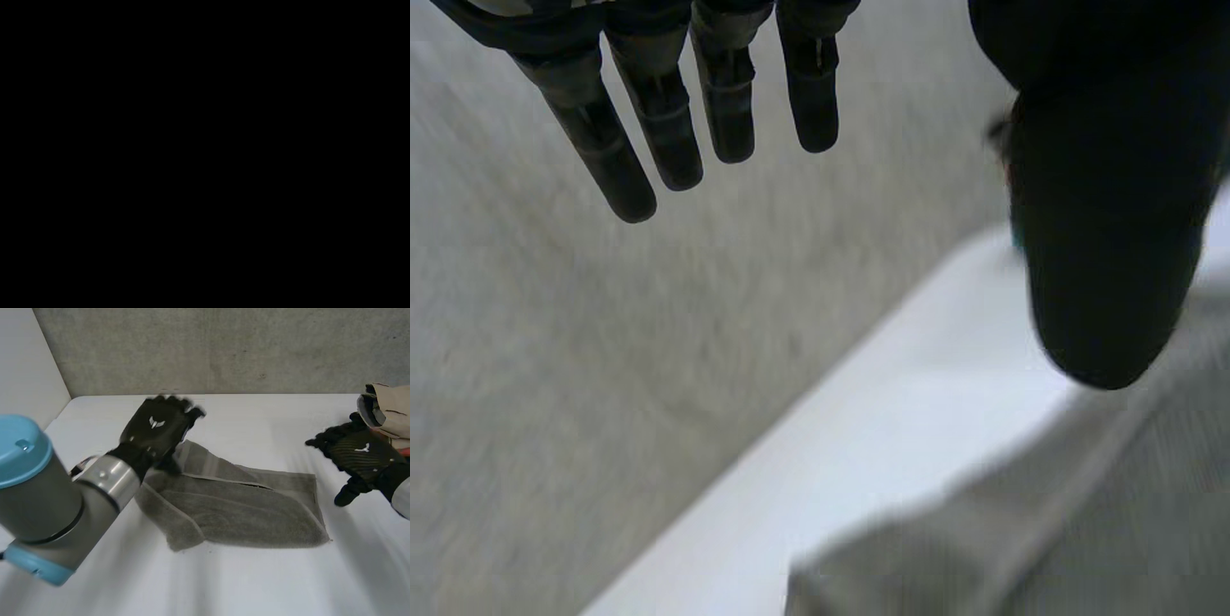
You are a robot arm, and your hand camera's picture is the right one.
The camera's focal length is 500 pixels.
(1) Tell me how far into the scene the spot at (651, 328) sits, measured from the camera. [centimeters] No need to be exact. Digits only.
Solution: 65
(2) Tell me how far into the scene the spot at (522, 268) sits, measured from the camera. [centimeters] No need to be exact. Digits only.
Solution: 59
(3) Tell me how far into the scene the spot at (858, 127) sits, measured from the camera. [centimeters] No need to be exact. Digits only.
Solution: 89
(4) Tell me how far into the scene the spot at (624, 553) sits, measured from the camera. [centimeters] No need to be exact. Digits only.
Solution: 60
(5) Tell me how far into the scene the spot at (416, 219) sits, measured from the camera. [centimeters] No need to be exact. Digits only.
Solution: 54
